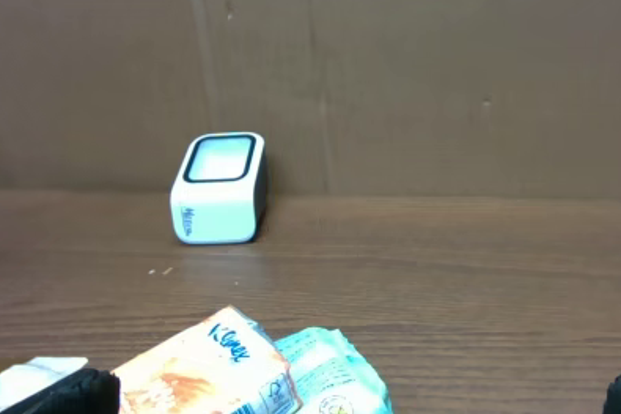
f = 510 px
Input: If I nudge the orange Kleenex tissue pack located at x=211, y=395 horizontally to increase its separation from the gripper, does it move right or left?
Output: left
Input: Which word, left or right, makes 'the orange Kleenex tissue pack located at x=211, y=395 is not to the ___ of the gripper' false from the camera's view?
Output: left
